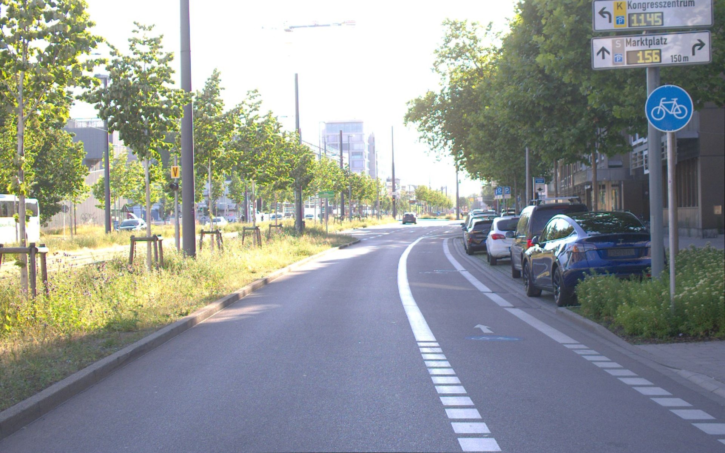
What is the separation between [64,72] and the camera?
17120mm

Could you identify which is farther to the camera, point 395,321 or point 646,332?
point 395,321

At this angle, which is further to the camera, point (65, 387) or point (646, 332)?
point (646, 332)

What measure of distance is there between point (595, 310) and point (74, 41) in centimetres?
854

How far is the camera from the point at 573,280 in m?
22.3

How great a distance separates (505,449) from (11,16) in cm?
1141

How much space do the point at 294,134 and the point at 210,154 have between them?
21.4 m

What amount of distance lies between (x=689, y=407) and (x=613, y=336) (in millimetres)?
6599

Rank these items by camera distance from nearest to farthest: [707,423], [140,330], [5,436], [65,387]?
[5,436] → [707,423] → [65,387] → [140,330]

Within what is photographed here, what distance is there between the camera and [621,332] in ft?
55.6

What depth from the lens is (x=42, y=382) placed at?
10.6m

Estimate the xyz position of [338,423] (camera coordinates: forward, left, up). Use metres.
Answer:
(9.27, 0.15, -1.44)

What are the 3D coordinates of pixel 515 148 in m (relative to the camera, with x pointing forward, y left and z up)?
(57.99, -6.96, 3.25)

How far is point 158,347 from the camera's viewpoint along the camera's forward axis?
1435cm

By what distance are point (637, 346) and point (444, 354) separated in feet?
9.11

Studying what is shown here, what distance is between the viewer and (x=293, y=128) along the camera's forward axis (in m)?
59.4

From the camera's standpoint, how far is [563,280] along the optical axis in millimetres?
22962

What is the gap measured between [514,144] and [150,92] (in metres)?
32.9

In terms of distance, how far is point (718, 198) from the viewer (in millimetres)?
53484

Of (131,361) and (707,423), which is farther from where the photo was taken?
(131,361)

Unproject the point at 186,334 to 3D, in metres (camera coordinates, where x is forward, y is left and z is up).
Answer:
(16.20, 2.17, -1.40)

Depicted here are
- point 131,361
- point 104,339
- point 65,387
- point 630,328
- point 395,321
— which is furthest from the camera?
point 395,321

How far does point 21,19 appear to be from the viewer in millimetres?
17674
